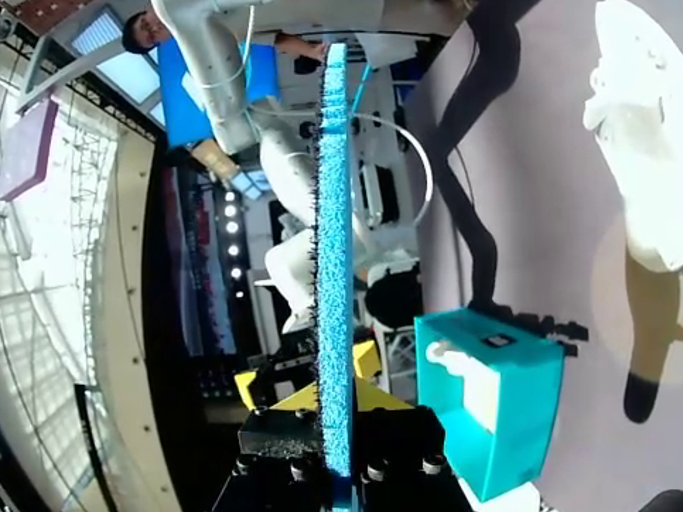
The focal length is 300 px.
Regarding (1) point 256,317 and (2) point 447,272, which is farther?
(1) point 256,317

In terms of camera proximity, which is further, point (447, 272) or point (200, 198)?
point (200, 198)

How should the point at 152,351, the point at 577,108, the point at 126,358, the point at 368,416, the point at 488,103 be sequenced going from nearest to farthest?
the point at 368,416 → the point at 577,108 → the point at 488,103 → the point at 126,358 → the point at 152,351

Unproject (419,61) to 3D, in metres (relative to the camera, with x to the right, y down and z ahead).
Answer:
(0.626, -1.580, 1.999)

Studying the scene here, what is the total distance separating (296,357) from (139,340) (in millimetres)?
5931

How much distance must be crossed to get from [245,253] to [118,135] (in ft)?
11.943

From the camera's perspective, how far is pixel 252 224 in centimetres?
600.2

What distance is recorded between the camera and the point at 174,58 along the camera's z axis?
1.162m

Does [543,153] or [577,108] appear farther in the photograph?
[543,153]

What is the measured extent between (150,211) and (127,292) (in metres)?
1.813

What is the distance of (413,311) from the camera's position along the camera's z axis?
182.9 cm

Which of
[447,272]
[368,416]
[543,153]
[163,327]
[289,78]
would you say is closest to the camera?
[368,416]

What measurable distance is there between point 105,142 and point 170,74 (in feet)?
14.502

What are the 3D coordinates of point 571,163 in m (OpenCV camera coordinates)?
(0.324, -0.133, 0.315)

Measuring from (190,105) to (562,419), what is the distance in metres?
1.869

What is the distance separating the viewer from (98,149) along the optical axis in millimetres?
3759

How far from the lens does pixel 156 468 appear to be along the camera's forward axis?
4.056 metres

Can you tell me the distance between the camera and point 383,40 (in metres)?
1.684

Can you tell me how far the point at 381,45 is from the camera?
1.745 meters

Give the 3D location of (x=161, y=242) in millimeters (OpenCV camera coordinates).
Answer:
(-3796, -306, 5525)

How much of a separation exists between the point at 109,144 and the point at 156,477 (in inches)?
258.97

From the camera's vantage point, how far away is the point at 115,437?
141.00 inches

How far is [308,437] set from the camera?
72 millimetres
